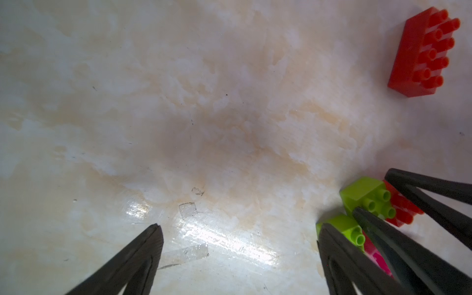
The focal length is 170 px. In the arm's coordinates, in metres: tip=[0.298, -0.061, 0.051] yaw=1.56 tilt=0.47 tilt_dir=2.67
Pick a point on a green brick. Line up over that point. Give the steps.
Green brick: pixel (366, 194)
Going straight down, the gripper lands at: (227, 204)
Error right in the picture ~ 0.118 m
Error up in the picture ~ 0.005 m
Picture right, in the arm's axes = (cos(yaw), sin(yaw)) = (cos(1.56), sin(1.56)) = (0.011, 1.000)
Picture up, in the arm's axes = (-sin(yaw), cos(yaw)) = (-1.000, 0.011)
Move = error right * picture right + error up * picture up = 0.118 * (0.011, 1.000) + 0.005 * (-1.000, 0.011) = (-0.004, 0.118) m
Goal = tip + move = (0.298, -0.061) + (-0.004, 0.118) = (0.294, 0.057) m
Length of the move = sqrt((-0.004)**2 + 0.118**2) = 0.118 m
Already lined up (within 0.02 m)? 0.118 >= 0.02, so no
